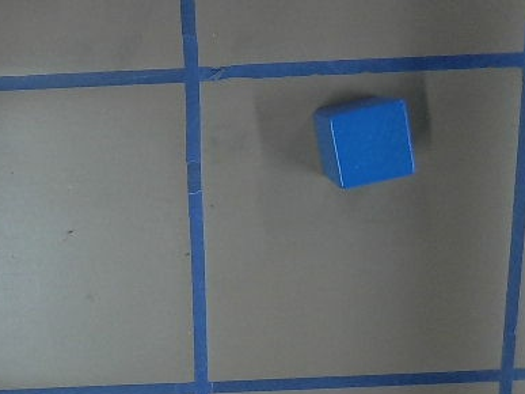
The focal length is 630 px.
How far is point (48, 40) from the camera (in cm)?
43.9
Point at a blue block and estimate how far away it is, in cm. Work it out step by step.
Location: (364, 137)
Endpoints: (357, 101), (373, 183)
Apparent span = sqrt((373 - 357)**2 + (183 - 101)**2) = 84 px
True span ~ 5.4 cm
Distance = focal length * true span / apparent span = 630 * 5.4 / 84 = 40.5 cm
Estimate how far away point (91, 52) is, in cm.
44.1
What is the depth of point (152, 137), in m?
0.453
